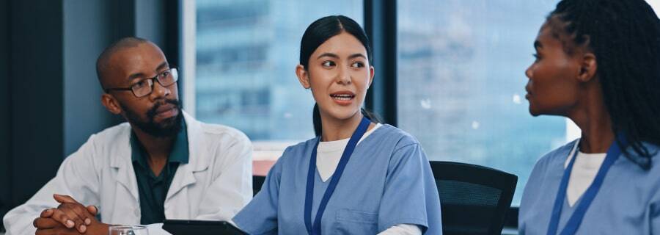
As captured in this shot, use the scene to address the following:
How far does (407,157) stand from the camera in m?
1.69

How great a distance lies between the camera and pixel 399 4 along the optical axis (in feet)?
10.1

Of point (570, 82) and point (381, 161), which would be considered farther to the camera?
point (381, 161)

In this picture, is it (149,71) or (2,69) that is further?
(2,69)

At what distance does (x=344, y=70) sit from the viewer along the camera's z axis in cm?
175

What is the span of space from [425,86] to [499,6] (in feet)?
1.48

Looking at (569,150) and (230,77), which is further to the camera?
(230,77)

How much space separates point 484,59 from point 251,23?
1.27 m

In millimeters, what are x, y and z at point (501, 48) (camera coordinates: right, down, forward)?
(675, -273, 2764)

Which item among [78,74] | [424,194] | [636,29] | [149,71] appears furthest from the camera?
[78,74]

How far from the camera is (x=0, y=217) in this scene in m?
3.29

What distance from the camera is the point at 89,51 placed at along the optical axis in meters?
3.44

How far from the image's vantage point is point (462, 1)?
287cm

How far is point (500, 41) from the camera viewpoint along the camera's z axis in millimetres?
2768

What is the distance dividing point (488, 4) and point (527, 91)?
1535mm

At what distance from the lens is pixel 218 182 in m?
2.24

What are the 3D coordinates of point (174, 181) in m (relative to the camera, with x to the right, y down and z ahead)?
(-0.51, 0.21, 2.29)

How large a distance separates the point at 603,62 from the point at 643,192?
0.76 feet

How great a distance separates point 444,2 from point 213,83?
1.39 meters

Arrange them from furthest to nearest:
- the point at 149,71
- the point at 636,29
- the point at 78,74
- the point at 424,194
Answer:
the point at 78,74, the point at 149,71, the point at 424,194, the point at 636,29

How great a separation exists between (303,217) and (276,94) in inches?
68.9

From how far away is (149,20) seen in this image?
11.9ft

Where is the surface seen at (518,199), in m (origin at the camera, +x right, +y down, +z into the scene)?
(0.73, 0.31, 2.70)
